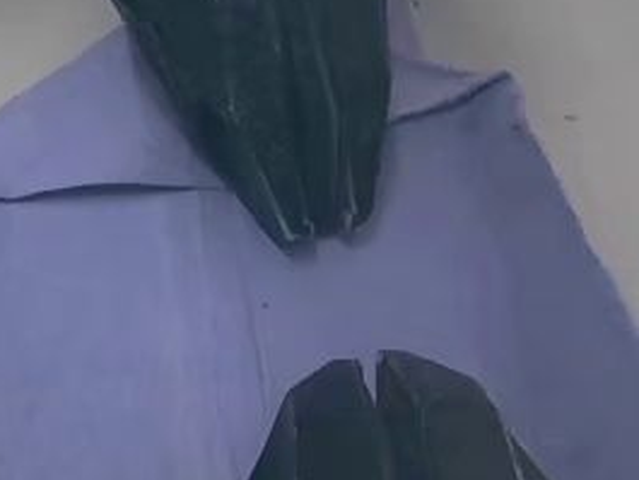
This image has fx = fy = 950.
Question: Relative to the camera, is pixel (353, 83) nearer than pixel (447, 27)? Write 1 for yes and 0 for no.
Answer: 1

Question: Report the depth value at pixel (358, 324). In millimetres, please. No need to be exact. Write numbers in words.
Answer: one hundred nine millimetres

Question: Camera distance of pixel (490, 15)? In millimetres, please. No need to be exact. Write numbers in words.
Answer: one hundred forty-four millimetres

